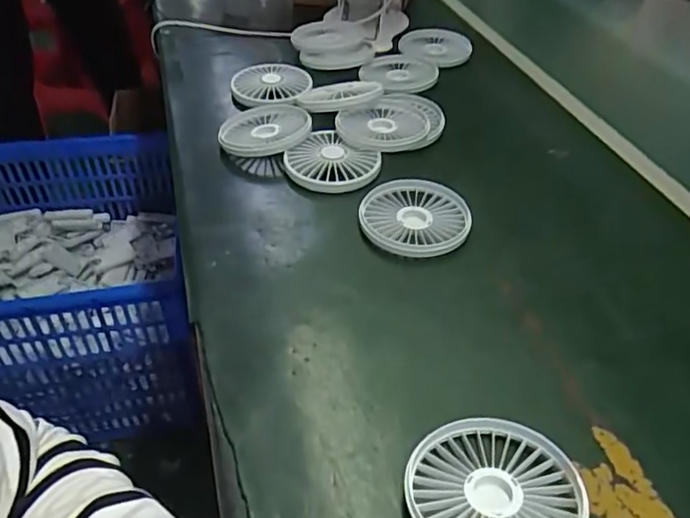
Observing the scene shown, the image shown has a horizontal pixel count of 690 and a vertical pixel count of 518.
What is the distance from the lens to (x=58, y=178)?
1.104 meters

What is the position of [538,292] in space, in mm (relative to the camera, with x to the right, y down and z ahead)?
(142, 25, 425)

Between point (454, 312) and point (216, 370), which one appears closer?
point (216, 370)

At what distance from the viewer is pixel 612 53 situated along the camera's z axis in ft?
4.233

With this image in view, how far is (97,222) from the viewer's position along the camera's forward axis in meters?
1.169

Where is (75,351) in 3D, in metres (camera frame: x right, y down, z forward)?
(-0.432, 0.149, 0.931)

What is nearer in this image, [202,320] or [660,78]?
[202,320]

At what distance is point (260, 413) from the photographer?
0.347m

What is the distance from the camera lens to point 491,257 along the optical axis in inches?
18.19

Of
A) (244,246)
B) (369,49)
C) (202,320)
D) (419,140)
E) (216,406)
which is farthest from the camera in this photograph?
(369,49)

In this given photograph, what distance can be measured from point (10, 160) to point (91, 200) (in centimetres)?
15.4

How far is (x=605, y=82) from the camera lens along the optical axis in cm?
134.7

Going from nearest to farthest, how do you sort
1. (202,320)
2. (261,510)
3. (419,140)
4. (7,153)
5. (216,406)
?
(261,510) → (216,406) → (202,320) → (419,140) → (7,153)

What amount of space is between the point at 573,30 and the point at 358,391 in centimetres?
116.9

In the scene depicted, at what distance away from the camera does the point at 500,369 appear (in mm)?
378

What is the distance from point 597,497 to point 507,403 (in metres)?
0.069

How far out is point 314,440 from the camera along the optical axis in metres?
0.334

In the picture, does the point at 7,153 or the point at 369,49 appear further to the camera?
the point at 7,153

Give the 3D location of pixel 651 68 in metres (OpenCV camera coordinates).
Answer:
(0.683, -0.426, 1.295)

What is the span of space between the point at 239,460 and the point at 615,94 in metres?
1.349

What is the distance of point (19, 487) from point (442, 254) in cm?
31.2

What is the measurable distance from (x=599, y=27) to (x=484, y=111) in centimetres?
78.5

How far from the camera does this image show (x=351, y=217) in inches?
19.16
